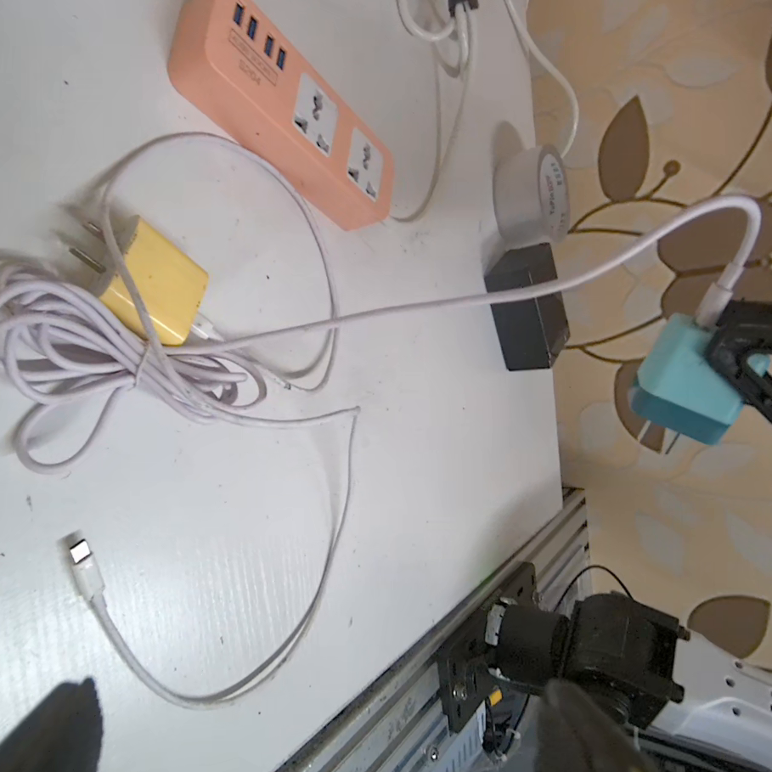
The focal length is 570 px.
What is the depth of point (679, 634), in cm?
42.5
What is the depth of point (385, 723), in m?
0.41
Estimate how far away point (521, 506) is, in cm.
60.9
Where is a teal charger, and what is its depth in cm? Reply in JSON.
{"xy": [685, 397], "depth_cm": 27.2}
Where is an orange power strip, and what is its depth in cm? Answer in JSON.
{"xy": [238, 68], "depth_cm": 28.5}
